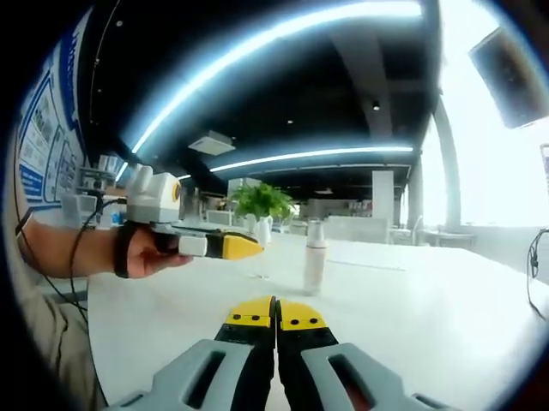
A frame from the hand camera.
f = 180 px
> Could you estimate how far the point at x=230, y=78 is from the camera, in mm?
2034mm from the camera.
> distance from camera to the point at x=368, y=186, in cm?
Around 535cm.
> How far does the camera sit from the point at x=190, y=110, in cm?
Approximately 269cm.
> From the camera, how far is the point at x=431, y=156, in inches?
Approximately 96in.
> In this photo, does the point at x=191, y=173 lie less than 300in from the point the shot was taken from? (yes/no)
yes
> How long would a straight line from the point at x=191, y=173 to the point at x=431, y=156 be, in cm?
Somewhere around 621cm.
